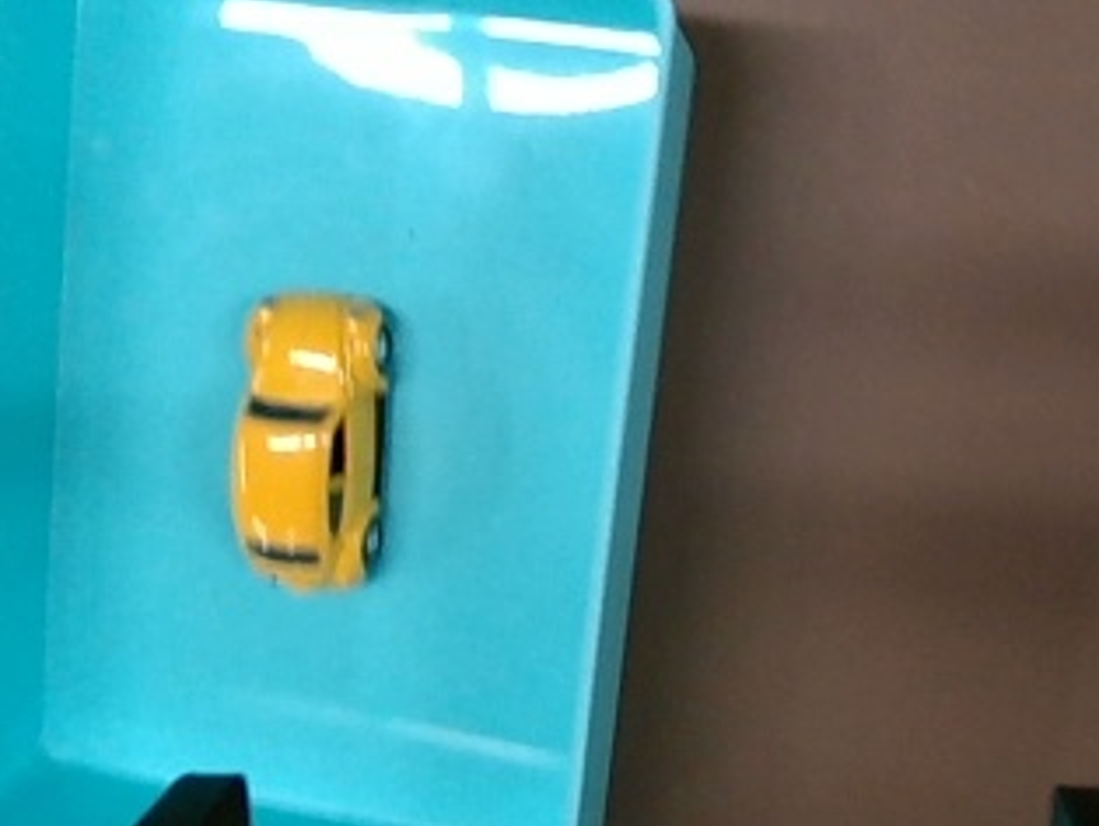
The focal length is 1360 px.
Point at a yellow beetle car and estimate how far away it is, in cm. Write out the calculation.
Pixel: (313, 421)
Edge pixels: (302, 589), (315, 296)
Apparent span = √((315 - 302)² + (589 - 296)²) = 293 px
Real span ≈ 10.2 cm
Depth = focal length × real span / apparent span = 1360 × 10.2 / 293 = 47.3 cm
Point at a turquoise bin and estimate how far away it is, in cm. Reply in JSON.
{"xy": [124, 124], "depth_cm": 48.2}
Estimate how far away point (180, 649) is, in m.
0.507
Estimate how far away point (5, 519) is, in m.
0.481
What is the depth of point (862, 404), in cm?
46.3
